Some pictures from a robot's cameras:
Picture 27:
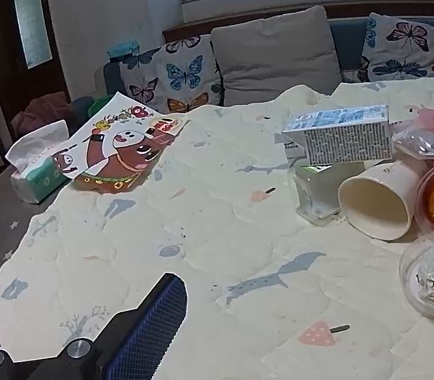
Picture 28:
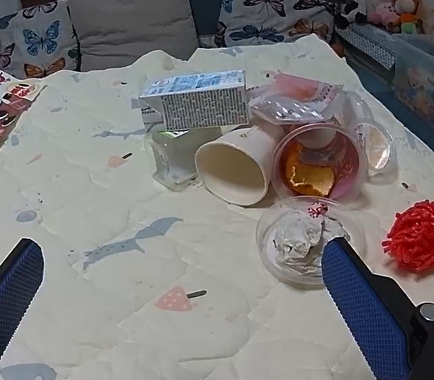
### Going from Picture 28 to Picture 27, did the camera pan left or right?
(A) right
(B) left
(B) left

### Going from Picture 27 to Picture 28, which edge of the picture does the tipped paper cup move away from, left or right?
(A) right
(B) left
(A) right

